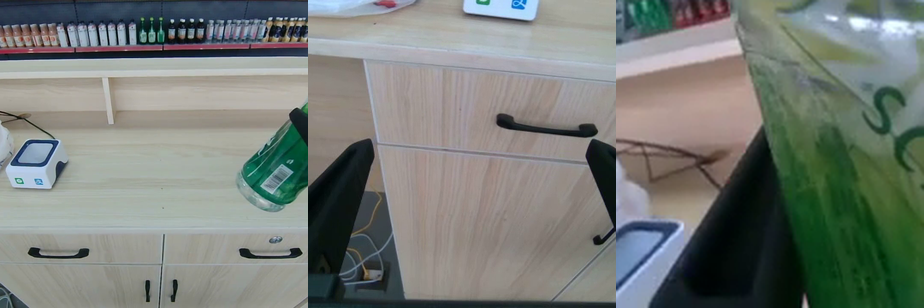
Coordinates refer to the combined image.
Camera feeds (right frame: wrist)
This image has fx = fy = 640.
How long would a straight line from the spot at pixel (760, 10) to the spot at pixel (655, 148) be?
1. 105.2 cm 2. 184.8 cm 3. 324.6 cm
1
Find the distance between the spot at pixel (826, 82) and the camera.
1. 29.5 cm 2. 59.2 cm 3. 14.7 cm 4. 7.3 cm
4
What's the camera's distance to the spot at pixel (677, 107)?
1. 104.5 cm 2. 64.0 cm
1
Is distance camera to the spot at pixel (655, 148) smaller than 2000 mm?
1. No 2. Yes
2
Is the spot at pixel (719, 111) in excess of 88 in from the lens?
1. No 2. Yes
1
